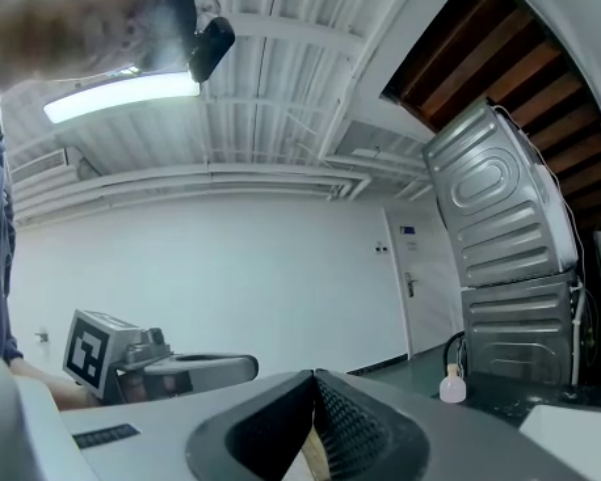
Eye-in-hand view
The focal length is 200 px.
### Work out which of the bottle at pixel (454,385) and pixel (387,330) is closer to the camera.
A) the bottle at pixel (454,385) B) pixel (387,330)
A

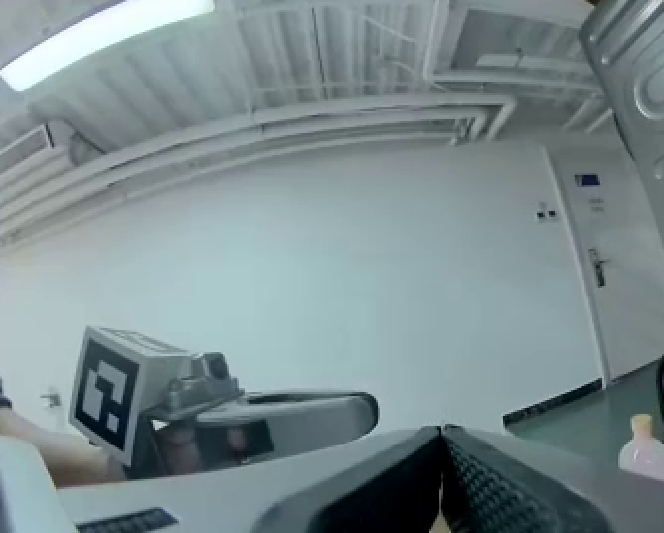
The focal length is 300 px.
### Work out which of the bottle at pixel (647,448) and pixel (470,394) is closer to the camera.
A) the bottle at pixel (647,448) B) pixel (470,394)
A

